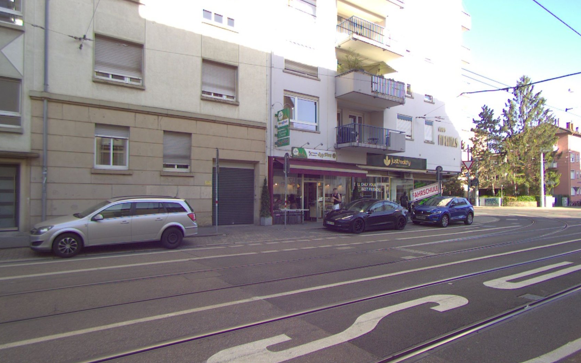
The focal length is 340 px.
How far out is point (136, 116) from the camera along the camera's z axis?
43.5 ft

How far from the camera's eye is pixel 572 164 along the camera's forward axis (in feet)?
202

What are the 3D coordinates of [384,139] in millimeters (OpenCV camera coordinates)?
(5902, -2529, 21693)

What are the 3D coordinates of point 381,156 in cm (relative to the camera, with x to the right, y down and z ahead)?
(568, -151, 2154)

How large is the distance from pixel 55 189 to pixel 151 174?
3.31 metres

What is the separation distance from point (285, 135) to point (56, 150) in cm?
920

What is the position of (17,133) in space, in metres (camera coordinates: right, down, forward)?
(-9.10, -1.53, 11.13)

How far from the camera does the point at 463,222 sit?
61.0 feet

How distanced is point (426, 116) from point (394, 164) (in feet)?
15.6

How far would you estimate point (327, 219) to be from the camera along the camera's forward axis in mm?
14943

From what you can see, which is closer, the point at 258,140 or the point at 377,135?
the point at 258,140

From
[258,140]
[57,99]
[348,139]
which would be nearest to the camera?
[57,99]

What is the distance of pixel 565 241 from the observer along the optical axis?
10.9 m

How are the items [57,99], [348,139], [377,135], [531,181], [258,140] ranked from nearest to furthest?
[57,99] → [258,140] → [348,139] → [377,135] → [531,181]

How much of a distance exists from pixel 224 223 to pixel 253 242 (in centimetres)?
495

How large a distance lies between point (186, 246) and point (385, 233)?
7.70 metres

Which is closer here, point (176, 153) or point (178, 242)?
point (178, 242)

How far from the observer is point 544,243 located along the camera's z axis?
10389 mm

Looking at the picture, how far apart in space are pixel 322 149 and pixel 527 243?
10.5m

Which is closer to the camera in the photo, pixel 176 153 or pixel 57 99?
pixel 57 99

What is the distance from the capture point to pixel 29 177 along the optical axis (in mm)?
11252

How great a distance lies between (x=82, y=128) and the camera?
40.0 ft

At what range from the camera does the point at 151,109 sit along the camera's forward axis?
13.5 metres
